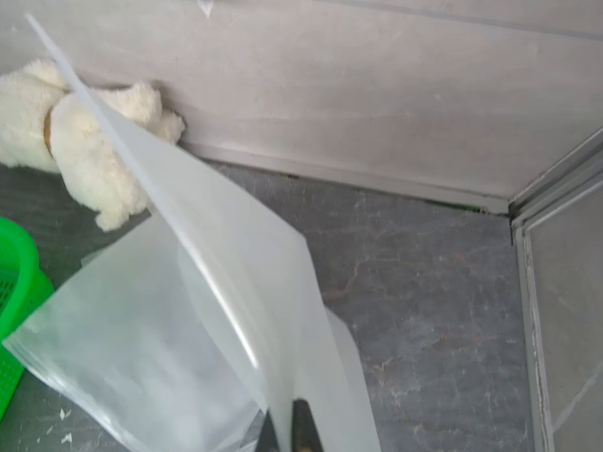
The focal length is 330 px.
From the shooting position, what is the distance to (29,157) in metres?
0.407

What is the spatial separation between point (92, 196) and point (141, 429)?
0.778ft

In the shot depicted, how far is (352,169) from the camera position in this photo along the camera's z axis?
0.479m

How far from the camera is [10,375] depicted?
0.331 metres

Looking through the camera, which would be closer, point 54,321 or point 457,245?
point 54,321

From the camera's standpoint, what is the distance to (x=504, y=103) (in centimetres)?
34.2

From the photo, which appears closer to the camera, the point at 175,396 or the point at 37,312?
the point at 37,312

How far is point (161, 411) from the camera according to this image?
0.324m

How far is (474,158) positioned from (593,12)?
178 mm

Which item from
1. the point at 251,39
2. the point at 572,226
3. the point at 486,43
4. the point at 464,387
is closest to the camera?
the point at 486,43

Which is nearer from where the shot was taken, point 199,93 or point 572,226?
point 199,93

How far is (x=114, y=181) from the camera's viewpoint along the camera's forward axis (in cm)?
35.4

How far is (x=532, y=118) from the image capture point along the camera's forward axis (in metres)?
0.354

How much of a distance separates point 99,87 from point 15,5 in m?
0.104

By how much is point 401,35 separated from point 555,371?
1.348 feet

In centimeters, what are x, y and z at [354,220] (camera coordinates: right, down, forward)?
(7.3, -0.7, 45.2)

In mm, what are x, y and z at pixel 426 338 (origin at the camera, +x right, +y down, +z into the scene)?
(152, 128, 399)

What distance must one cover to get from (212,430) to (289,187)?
0.938 ft

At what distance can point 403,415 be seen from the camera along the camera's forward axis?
36.7 centimetres

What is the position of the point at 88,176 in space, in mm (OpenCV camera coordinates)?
(-233, -50, 349)

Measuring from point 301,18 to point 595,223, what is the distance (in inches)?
16.25

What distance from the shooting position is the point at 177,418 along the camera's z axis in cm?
32.4

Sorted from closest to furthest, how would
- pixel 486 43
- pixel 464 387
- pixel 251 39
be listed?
pixel 486 43 < pixel 251 39 < pixel 464 387
